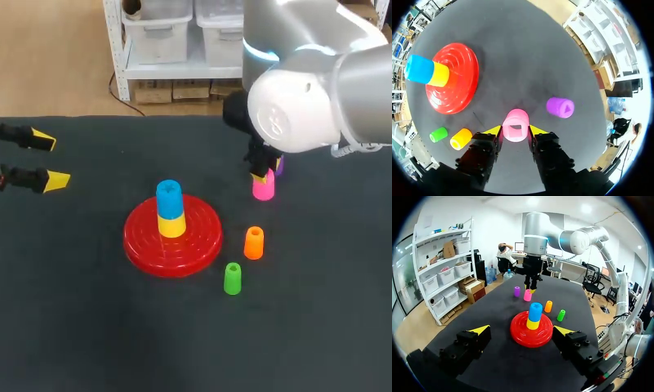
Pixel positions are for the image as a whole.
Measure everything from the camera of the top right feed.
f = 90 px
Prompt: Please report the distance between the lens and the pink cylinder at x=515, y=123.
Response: around 10.9 centimeters

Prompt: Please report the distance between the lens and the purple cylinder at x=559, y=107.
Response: around 12.7 centimeters

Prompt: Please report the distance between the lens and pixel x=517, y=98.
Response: around 17.3 centimeters

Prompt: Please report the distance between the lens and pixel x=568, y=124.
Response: around 18.2 centimeters

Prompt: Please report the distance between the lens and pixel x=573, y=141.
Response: around 18.5 centimeters

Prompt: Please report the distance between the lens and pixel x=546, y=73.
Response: around 17.5 centimeters

